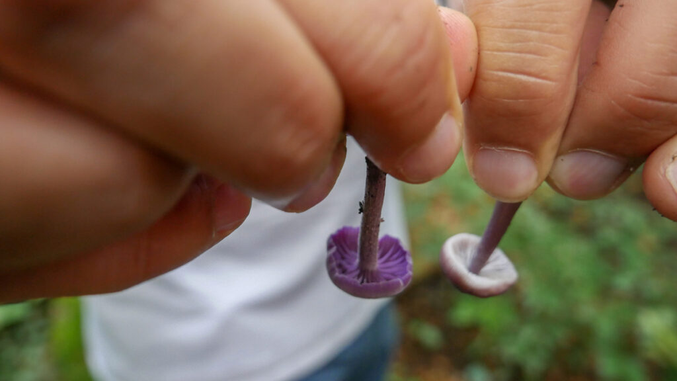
depth to the mushroom at (369, 251) = 13 cm
